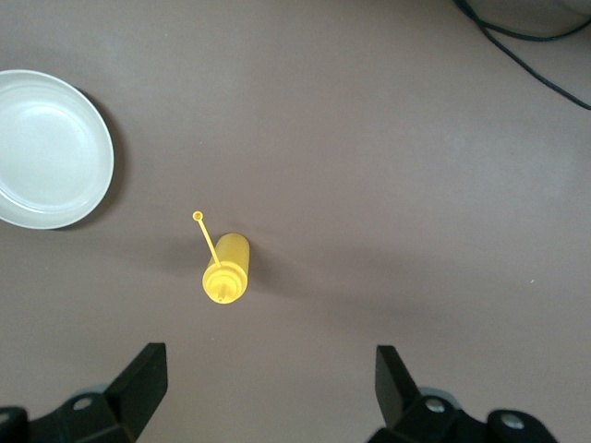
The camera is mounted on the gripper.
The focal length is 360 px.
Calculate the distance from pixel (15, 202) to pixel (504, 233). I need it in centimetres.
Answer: 70
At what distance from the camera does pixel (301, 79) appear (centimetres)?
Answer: 48
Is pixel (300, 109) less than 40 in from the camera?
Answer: Yes
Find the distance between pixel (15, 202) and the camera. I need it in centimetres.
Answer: 48
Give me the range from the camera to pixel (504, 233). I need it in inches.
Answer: 21
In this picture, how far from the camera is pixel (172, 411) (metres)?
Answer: 0.57
